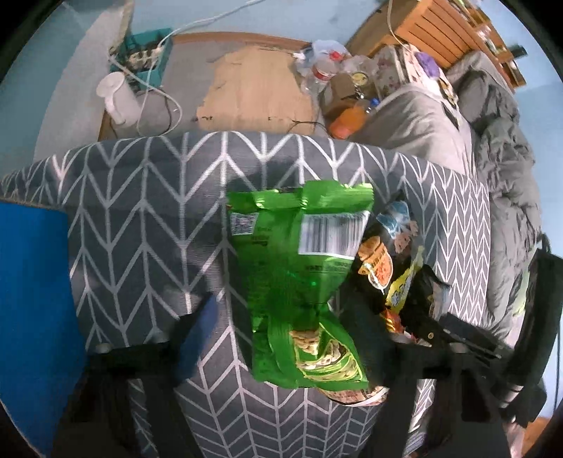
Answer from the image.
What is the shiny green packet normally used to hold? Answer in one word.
Food
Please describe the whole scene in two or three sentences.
A shiny green packet and some other colourful wrapped items lie on a dark cloth with a pale chevron-like pattern. Dark, blurry gripper parts reach in from the bottom of the view. Behind the cloth are cardboard, a white cylindrical object with a cable nearby, some clutter and a slatted wooden piece.
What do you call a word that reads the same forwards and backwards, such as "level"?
It is called a palindrome.
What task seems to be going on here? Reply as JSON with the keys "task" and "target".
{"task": "reaching to pick up a packet", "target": "green packet"}
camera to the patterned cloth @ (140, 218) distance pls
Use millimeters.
119 mm from the camera.
